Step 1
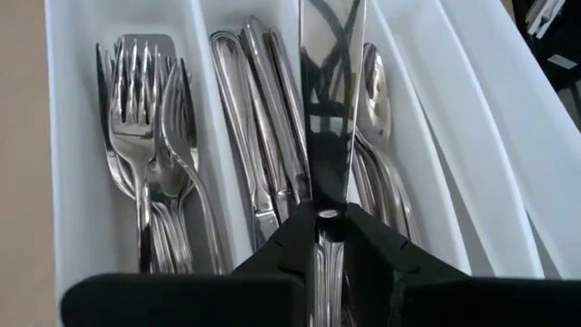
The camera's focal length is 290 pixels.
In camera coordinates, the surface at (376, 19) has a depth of 196 millimeters.
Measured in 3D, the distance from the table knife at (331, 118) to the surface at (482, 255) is 179 millimeters.
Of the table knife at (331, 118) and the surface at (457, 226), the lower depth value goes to the table knife at (331, 118).
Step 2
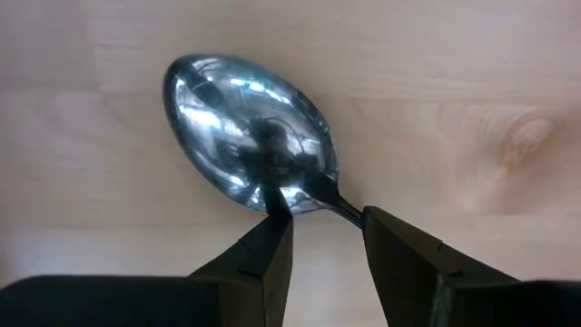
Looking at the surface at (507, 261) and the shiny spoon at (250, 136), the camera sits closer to the shiny spoon at (250, 136).
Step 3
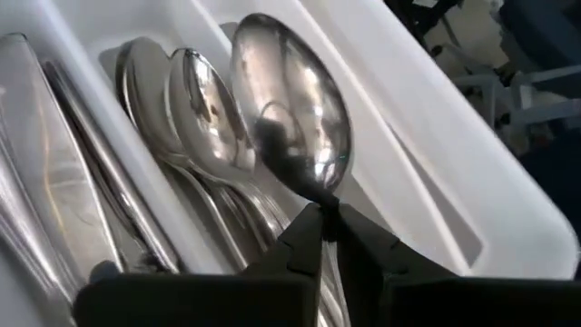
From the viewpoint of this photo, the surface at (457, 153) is 203 millimeters away.
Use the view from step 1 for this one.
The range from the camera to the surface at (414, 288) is 52 millimeters.
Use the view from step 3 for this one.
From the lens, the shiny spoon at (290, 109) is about 99 millimeters away.
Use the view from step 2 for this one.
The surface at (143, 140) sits 99 millimeters from the camera.
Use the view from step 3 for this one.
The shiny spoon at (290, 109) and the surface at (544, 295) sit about 80 millimeters from each other.
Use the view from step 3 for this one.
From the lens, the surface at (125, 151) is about 113 millimeters away.
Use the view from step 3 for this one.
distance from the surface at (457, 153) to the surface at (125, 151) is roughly 200 millimeters
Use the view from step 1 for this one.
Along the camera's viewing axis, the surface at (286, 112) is 176 millimeters out.
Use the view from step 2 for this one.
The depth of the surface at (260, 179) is 93 millimeters.
